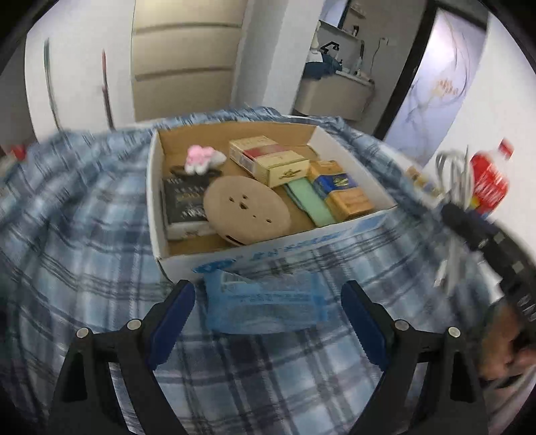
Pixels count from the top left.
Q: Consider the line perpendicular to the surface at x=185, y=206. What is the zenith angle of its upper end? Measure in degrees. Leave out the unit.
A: 2
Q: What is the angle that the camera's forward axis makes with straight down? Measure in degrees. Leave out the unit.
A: 43
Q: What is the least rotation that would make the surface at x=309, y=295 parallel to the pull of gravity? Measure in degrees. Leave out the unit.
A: 77
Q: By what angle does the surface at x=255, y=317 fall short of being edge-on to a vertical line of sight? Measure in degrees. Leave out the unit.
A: 42
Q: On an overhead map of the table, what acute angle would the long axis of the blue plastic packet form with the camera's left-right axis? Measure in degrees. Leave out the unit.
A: 5
